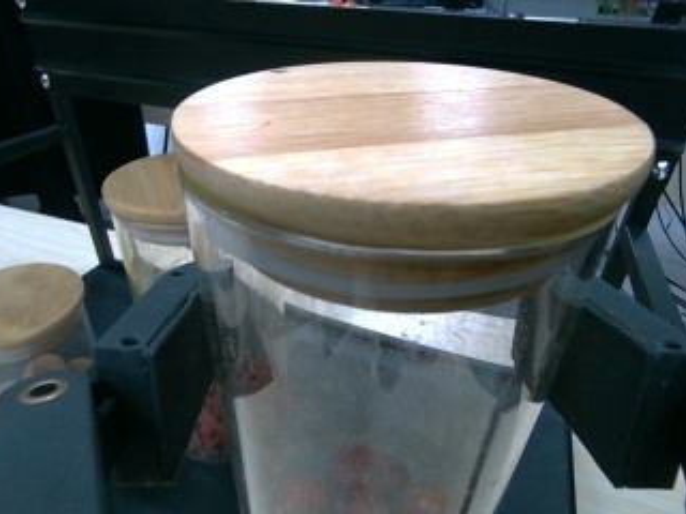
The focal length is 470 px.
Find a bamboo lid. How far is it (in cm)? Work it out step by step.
Location: (419, 155)
Endpoints: (179, 156), (652, 156)
Size in the image = 652 - 179 = 473 px
Physical size ≈ 5.5 cm
Depth = focal length × physical size / size in the image = 470 × 5.5 / 473 = 5.5 cm
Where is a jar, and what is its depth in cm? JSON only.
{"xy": [9, 324], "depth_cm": 22.4}
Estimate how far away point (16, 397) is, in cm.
6.1
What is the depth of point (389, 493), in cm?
6.9
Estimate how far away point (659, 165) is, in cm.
22.0
